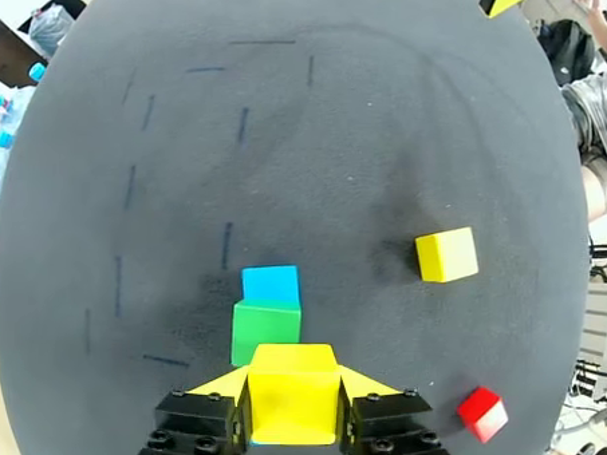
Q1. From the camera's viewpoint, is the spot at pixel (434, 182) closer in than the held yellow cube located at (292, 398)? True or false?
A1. False

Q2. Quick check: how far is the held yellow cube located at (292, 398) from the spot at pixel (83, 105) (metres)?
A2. Estimated: 0.307 metres.

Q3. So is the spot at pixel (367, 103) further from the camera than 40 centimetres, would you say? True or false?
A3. False

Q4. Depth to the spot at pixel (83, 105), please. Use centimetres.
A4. Roughly 19.9 centimetres from the viewpoint.

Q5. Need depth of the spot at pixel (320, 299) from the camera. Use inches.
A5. Looks like 7.1 inches.

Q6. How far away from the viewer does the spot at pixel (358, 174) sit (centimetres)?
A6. It's about 19.4 centimetres away.

